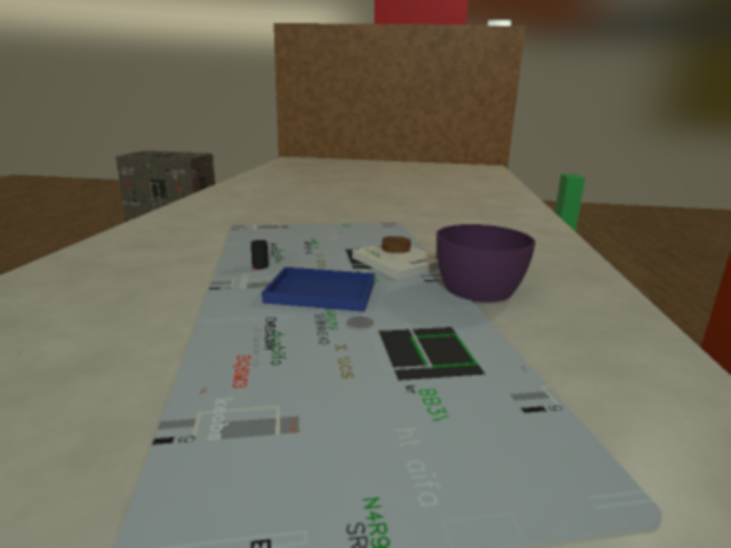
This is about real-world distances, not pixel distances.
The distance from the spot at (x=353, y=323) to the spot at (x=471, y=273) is 13.3 cm.
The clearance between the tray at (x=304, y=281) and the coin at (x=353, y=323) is 1.4 cm.
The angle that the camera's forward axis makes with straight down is 69 degrees.
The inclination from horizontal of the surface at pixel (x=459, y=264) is 81 degrees.
